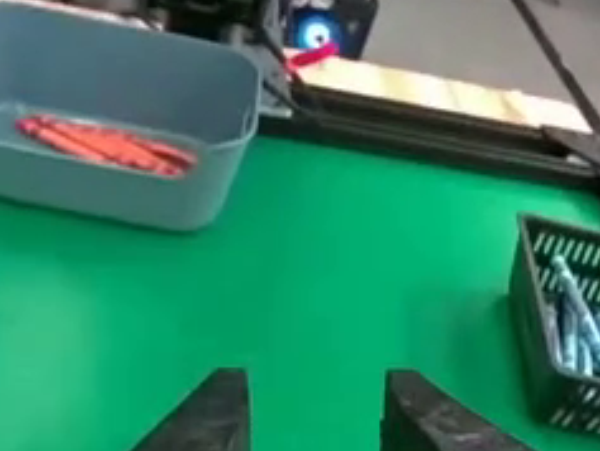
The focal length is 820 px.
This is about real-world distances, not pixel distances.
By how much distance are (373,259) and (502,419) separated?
0.478 feet

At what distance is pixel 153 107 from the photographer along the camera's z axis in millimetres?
609

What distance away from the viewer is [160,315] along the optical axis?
1.539 ft

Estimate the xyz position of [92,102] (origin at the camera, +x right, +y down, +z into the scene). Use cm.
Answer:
(-15.4, -9.0, 60.6)

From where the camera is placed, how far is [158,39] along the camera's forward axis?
23.01 inches

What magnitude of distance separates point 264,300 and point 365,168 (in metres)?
0.201

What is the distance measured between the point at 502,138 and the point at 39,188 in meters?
0.422

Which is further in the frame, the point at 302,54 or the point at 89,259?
the point at 302,54

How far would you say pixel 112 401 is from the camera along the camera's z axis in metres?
0.409

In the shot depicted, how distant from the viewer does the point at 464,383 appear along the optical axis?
488 mm

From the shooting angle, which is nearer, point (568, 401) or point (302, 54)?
point (568, 401)

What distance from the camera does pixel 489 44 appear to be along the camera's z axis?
3420 mm

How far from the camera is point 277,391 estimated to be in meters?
0.444

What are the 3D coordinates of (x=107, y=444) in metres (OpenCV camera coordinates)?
(-0.093, 0.105, 0.386)

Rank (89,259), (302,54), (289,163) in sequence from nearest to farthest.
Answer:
(89,259), (289,163), (302,54)

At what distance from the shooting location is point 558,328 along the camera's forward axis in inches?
21.35

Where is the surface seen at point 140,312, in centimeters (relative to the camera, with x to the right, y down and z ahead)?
(-9.2, 5.0, 46.7)

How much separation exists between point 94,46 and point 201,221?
160mm

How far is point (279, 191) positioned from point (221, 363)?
0.188m

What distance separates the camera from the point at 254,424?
42.1 cm

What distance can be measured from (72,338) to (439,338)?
0.734 ft

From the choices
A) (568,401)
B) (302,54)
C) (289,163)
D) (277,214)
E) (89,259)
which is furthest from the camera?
(302,54)
